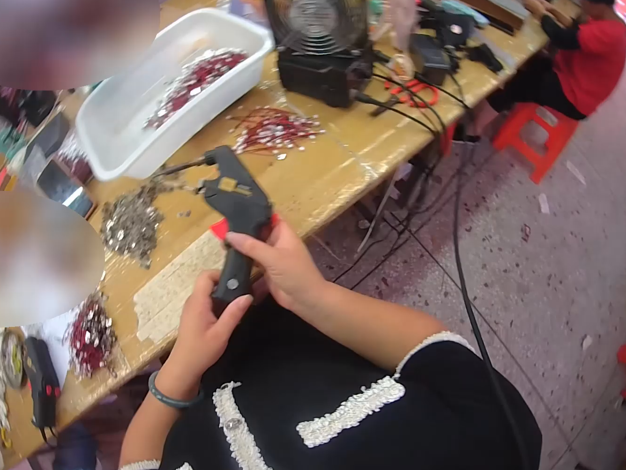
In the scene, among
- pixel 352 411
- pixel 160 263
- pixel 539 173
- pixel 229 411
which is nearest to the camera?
pixel 352 411

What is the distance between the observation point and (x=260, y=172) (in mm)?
429

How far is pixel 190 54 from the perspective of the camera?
517mm

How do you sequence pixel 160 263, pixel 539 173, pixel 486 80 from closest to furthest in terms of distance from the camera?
pixel 160 263 < pixel 486 80 < pixel 539 173

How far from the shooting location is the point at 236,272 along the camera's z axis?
316mm

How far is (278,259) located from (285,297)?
0.160 feet

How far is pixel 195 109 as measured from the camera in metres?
0.398

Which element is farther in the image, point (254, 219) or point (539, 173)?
point (539, 173)

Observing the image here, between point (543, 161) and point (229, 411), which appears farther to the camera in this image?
point (543, 161)

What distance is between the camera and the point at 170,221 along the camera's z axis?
16.38 inches

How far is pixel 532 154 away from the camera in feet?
4.185

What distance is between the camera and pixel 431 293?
110.3 centimetres

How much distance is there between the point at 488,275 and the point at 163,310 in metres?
1.239

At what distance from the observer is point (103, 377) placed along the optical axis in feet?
1.075

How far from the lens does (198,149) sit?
461mm

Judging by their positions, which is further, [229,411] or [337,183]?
[337,183]

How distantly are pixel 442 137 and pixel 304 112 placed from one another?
0.992m

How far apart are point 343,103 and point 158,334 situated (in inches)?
18.57

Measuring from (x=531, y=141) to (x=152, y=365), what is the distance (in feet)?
6.408

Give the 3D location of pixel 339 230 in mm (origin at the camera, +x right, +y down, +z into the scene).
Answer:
(104, -16, 1137)

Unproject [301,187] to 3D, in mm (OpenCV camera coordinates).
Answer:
(-16, -68, 417)

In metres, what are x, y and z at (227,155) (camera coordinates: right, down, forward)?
(-0.104, -0.096, 0.331)

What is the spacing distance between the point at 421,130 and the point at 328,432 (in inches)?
17.52
